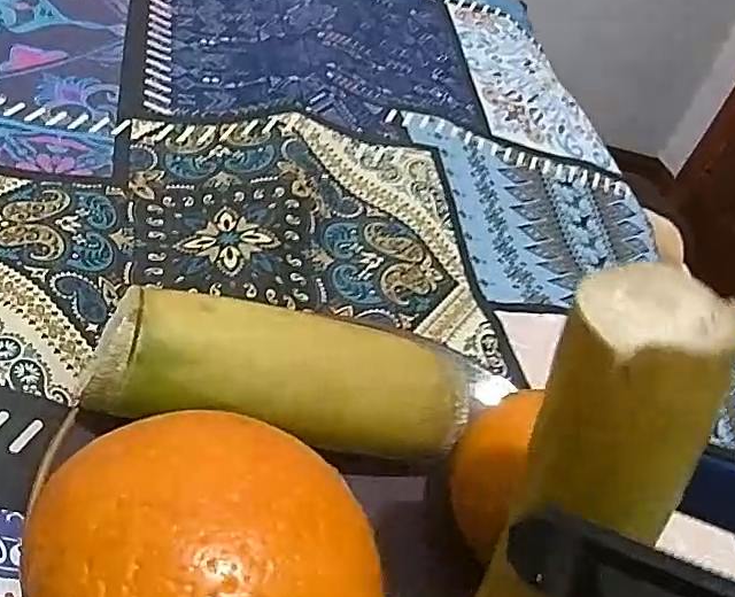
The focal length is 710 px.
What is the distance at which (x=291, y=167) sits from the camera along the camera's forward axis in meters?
0.307

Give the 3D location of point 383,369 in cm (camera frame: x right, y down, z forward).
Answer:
(0.4, 2.0, 19.9)

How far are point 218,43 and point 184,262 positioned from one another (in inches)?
7.06

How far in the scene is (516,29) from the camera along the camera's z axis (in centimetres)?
50.8

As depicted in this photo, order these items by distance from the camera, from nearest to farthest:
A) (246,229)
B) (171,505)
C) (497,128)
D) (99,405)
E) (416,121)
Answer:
(171,505) → (99,405) → (246,229) → (416,121) → (497,128)

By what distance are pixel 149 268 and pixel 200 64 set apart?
0.514ft

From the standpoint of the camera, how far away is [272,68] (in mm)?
363

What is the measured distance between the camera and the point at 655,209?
6.676 ft

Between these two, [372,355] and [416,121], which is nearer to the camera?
[372,355]

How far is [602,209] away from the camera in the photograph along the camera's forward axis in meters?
0.433

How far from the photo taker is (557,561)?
0.123 m

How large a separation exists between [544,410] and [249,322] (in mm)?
83

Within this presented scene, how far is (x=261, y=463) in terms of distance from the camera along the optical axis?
94 mm

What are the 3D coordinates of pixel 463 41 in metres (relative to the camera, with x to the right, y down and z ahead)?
(0.073, -0.178, 0.469)

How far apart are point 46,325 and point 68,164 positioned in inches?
3.96

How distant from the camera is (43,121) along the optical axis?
288 mm

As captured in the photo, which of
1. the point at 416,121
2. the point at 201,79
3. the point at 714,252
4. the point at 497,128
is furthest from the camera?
the point at 714,252

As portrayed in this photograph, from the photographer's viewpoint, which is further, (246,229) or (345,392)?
(246,229)

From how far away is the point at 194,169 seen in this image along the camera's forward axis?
301mm

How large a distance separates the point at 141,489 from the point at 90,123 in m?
0.259

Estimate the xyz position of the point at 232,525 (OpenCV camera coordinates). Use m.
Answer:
(-0.017, 0.028, 0.084)

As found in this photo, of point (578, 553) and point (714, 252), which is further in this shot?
point (714, 252)

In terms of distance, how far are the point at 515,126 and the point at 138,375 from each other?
13.44 inches
